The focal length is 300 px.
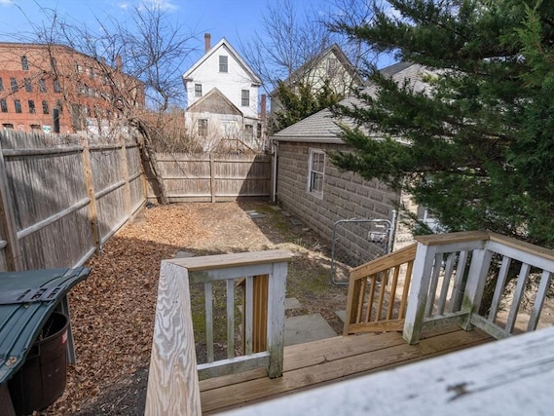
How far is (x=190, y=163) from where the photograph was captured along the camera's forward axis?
10.8m

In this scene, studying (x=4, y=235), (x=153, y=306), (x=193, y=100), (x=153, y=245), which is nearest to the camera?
(x=4, y=235)

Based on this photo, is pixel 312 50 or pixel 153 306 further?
pixel 312 50

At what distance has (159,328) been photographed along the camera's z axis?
4.08ft

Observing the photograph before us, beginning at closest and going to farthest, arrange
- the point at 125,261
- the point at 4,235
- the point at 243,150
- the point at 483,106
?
1. the point at 483,106
2. the point at 4,235
3. the point at 125,261
4. the point at 243,150

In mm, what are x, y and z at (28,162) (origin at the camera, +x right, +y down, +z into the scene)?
(-3143, -579, 3709)

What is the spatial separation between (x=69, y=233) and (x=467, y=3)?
5.60 m

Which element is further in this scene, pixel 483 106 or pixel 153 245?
pixel 153 245

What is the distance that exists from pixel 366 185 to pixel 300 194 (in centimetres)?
345

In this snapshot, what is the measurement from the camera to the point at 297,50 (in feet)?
56.2

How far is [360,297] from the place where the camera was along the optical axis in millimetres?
3186

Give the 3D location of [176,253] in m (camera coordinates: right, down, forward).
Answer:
(-2.06, 0.94, 6.11)

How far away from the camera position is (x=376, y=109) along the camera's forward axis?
3.16 metres

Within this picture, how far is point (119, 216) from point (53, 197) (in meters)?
3.05

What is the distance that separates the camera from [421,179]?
316cm

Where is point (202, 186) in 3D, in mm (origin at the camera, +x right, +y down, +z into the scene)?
(-2789, -793, 11113)

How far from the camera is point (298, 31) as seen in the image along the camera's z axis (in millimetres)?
16933

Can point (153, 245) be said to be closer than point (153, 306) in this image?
No

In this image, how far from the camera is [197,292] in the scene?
16.0 feet

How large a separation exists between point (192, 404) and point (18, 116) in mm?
36160

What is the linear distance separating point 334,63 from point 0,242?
17910 mm

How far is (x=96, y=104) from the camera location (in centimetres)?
880

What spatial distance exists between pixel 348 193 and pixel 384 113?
358cm
